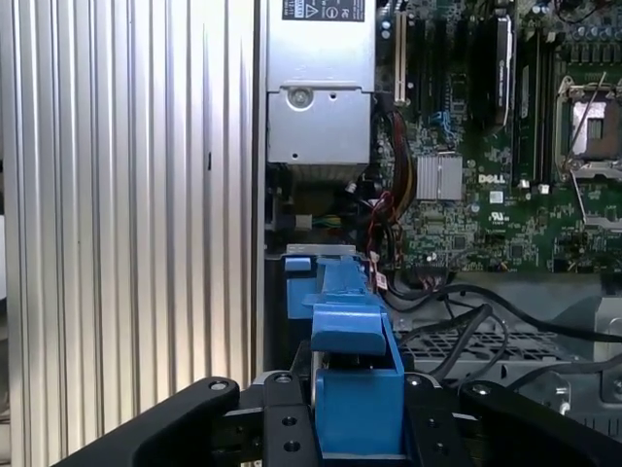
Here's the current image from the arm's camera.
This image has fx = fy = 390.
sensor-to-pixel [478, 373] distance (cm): 30.5
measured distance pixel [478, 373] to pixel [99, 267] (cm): 38.0
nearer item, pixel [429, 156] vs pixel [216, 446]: pixel [216, 446]
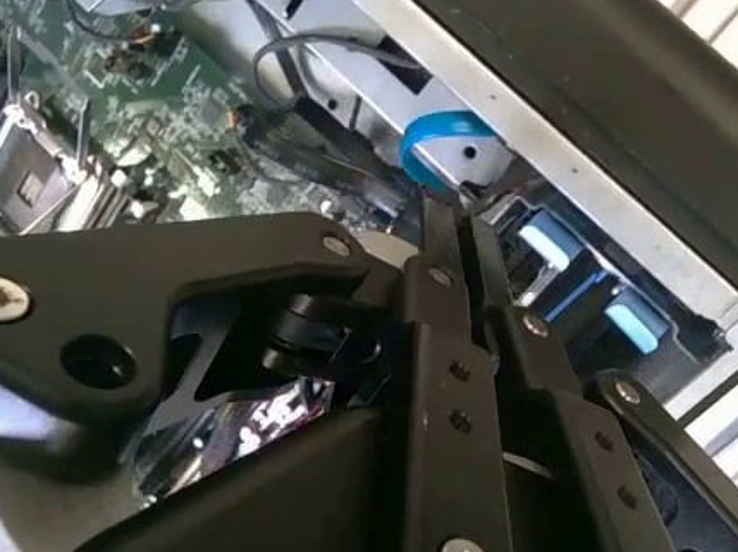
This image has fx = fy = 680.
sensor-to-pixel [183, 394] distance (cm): 9.7
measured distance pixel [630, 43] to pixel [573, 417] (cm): 10.1
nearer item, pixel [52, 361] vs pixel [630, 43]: pixel [52, 361]
